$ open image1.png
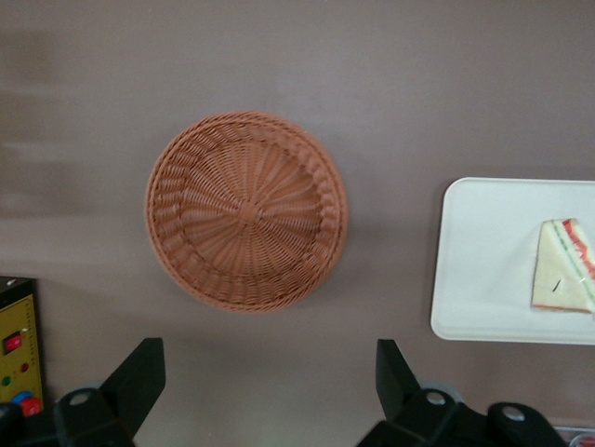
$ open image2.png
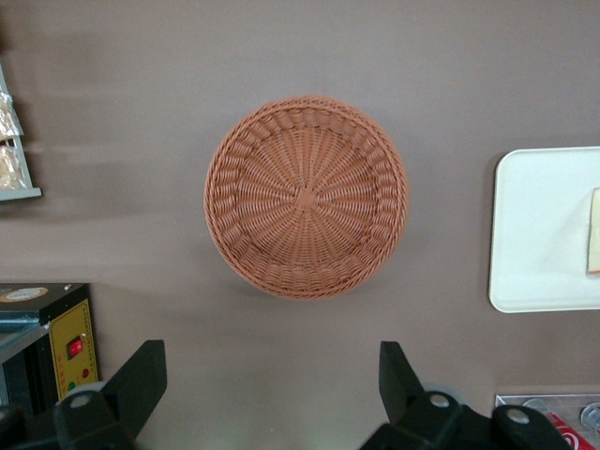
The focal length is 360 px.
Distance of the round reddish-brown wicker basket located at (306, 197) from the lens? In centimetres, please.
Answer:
56.2cm.
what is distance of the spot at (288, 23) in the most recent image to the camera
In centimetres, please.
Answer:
Depth: 52.9cm.
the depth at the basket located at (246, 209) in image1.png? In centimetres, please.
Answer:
55.6cm from the camera.
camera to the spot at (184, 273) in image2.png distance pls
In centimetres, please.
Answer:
59.9cm.
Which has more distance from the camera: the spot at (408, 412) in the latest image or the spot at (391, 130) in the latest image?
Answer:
The spot at (391, 130) in the latest image, by depth.
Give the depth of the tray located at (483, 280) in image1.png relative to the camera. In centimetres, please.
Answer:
About 57.7cm.
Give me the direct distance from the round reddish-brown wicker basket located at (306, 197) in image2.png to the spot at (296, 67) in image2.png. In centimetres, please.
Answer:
roughly 19.3cm
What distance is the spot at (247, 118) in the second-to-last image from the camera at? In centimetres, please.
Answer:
Looks like 48.7cm.
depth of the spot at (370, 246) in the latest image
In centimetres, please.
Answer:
Close to 55.5cm.
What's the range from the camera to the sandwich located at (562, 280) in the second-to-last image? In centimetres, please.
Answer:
57.2cm or so.
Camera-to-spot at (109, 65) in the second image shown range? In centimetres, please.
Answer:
54.0cm.
